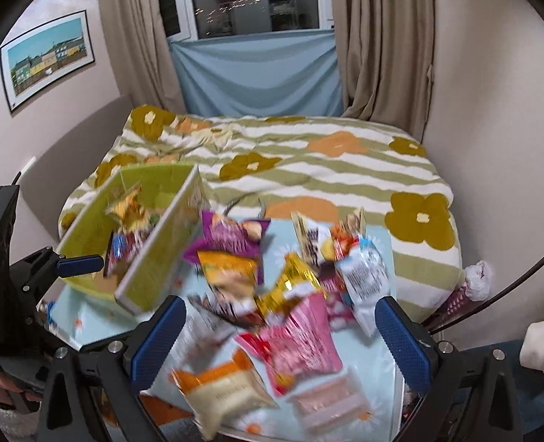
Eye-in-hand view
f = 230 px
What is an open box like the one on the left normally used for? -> It is used for holding and storing things.
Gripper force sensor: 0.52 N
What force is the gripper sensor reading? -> 0.52 N
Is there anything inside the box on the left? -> Yes, there is.
What is the direct line distance between the blue cloth at (x=260, y=73) and the striped flowered blanket at (x=315, y=168)? (in cm) Format: JSON -> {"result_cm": 97.7}
Who's closer to the camera, the pale blue flowered tray at (x=366, y=351) or pixel (x=195, y=102)? Format: JSON -> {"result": "pale blue flowered tray at (x=366, y=351)"}
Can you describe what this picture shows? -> Between two black gripper fingers, a pile of colourful packets lies on a pale blue surface beside an open green box, with striped fabric behind them.
What's the camera's distance to pixel (x=227, y=53)? (in cm) Format: JSON -> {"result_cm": 122.6}
